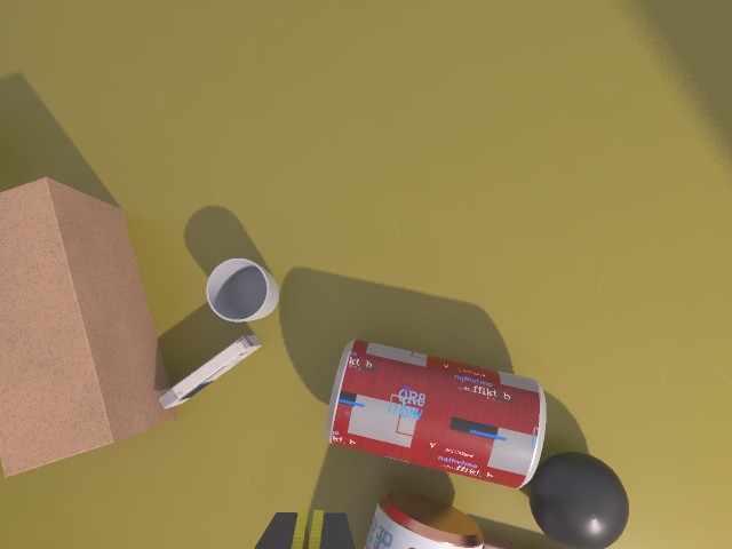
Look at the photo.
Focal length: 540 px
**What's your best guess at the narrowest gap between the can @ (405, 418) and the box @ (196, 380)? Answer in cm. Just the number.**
6.1

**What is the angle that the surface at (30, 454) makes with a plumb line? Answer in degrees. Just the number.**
90

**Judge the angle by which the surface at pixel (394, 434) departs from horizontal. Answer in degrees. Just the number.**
25

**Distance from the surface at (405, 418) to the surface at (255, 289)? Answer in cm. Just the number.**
14.5

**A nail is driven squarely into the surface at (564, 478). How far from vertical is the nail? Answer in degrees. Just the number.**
50

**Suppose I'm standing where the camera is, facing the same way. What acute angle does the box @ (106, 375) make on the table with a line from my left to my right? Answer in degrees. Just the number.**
72

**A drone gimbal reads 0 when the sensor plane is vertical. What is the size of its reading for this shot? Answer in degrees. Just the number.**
83

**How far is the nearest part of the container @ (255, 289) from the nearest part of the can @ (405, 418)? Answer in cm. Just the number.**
5.8

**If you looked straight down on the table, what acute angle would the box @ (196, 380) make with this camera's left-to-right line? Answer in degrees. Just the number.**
36

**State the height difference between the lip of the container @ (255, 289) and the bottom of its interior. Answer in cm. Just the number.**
3.7

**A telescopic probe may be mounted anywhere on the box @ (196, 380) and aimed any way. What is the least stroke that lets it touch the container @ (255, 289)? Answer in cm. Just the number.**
0.9

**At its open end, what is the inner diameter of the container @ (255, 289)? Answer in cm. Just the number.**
3.8

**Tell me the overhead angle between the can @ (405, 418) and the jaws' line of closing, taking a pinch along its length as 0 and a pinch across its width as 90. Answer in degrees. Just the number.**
12

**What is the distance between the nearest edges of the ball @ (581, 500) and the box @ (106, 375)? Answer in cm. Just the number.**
23.7

